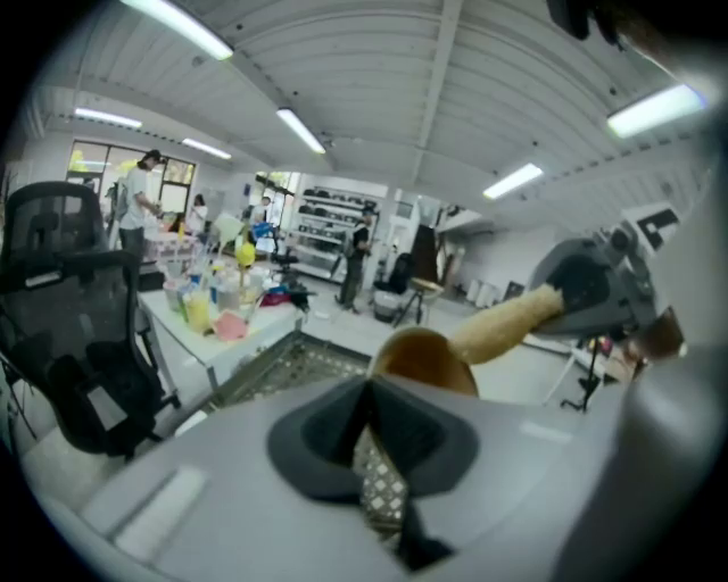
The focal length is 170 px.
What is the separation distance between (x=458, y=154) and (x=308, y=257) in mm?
3648

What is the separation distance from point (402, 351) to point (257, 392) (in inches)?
19.57

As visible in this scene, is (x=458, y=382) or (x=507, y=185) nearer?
(x=458, y=382)

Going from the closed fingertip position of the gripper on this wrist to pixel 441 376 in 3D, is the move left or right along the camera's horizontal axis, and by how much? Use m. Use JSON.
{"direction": "right", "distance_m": 0.060}

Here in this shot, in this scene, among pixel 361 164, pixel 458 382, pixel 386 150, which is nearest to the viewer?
pixel 458 382

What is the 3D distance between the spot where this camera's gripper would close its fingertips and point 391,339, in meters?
0.03

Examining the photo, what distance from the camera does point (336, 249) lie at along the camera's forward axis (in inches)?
151.60

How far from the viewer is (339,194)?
358.5 cm

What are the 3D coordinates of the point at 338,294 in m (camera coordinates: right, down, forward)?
(-0.515, 0.084, 3.178)

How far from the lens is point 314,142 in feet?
7.08

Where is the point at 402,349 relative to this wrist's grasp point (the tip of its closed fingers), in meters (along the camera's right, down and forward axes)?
(0.022, -0.004, 0.028)

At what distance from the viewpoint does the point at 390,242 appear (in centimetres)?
414.9

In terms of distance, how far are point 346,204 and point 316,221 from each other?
0.78 meters

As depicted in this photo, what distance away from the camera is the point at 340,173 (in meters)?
3.69

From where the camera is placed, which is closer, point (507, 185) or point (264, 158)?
point (507, 185)

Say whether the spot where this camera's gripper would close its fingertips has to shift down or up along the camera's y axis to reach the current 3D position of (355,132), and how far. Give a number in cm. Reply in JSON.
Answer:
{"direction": "up", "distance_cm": 255.7}

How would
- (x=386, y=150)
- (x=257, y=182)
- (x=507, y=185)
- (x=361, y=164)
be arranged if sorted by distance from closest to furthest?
(x=507, y=185) < (x=386, y=150) < (x=361, y=164) < (x=257, y=182)

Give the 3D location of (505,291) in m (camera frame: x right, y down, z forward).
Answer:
(3.464, 0.026, 3.556)

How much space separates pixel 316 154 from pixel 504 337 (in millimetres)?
4325

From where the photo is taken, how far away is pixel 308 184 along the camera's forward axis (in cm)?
406.5

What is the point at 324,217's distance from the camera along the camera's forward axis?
3.62 metres

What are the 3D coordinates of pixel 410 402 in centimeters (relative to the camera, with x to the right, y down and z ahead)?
(2.0, 5.1, 6.8)

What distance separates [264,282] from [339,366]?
566 millimetres

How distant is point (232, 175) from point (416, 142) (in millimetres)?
5138

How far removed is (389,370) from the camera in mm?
136

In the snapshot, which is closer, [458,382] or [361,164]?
[458,382]

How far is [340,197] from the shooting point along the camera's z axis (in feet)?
11.75
